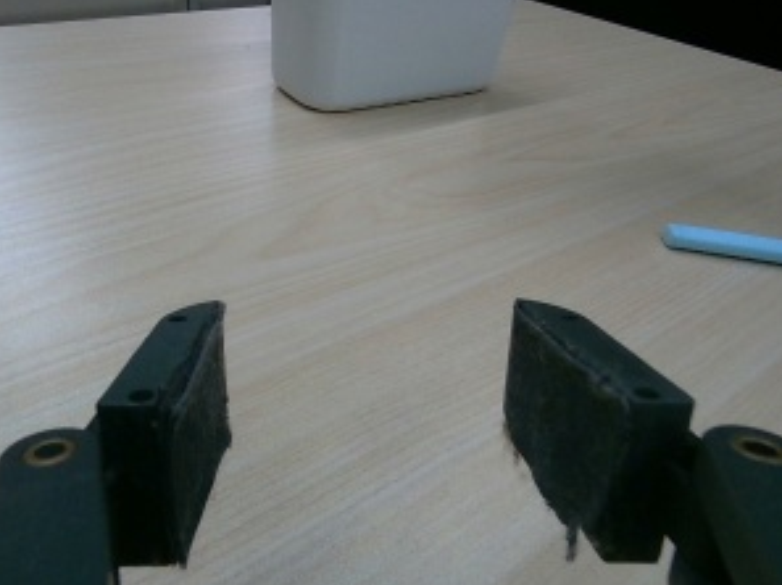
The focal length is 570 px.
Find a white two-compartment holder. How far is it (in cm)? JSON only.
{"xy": [380, 43], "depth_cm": 31.4}
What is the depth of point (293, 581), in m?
0.123
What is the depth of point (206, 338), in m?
0.088
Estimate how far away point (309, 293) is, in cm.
20.1
